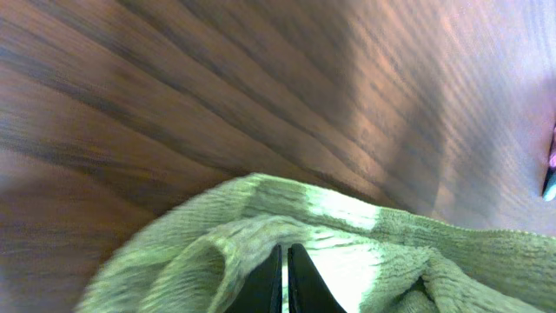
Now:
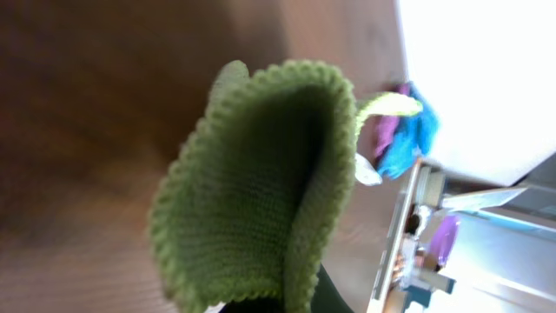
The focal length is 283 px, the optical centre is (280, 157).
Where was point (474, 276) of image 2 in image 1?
out of view
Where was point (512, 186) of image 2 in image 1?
out of view
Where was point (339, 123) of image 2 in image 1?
moved
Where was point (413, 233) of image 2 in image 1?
out of view
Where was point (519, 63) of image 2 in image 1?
out of view
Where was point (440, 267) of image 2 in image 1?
out of view
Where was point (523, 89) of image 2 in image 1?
out of view
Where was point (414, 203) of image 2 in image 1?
out of view
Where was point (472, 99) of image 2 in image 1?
out of view
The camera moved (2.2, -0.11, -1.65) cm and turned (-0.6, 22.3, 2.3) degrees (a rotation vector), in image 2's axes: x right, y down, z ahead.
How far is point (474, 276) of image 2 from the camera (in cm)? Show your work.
Match in image 1: out of view, so can't triangulate
Estimated depth: about 269.5 cm
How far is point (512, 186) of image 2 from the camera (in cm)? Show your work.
Match in image 1: out of view, so can't triangulate
Estimated depth: about 122.5 cm
